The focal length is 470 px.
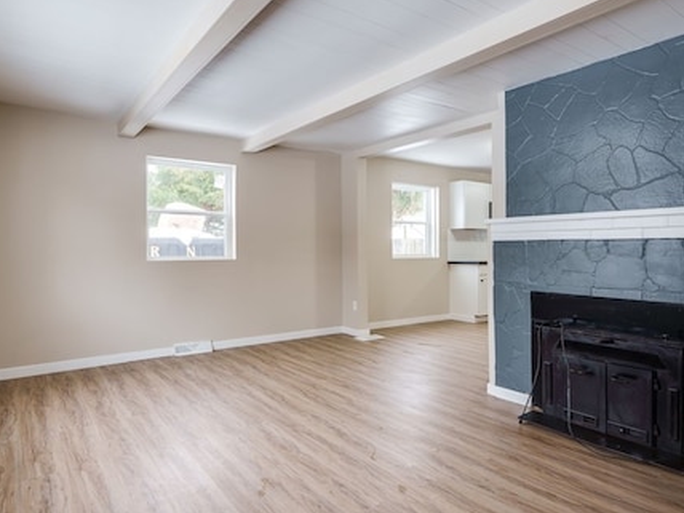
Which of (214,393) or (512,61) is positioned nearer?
(512,61)

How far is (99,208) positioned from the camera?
5.09 meters

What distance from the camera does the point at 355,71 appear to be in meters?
3.53

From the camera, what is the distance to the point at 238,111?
4657 millimetres

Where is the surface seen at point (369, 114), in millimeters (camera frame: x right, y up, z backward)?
(291, 1406, -4576)

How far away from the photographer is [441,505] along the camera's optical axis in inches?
88.5

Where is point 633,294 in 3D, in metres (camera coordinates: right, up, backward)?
(1.92, -0.25, -2.95)

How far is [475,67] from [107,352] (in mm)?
4527

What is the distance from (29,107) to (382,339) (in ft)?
15.1

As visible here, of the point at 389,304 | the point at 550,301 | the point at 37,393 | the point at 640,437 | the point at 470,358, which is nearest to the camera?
the point at 640,437

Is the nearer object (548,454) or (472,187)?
(548,454)

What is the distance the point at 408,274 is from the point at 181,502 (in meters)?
5.40

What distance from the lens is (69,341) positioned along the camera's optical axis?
4946mm

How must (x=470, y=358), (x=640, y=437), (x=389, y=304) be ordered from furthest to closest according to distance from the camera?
1. (x=389, y=304)
2. (x=470, y=358)
3. (x=640, y=437)

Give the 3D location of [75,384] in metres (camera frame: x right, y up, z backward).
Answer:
(-2.36, -1.14, -4.44)

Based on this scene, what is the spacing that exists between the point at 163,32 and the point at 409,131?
2974mm

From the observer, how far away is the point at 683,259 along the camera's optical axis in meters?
2.71

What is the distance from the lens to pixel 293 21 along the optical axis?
2.75 metres

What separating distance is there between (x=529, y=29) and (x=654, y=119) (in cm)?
113

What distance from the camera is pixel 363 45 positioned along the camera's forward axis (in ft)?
10.0

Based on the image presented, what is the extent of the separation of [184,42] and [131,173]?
103 inches

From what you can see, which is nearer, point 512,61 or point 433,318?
point 512,61

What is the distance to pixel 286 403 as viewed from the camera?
3776 millimetres
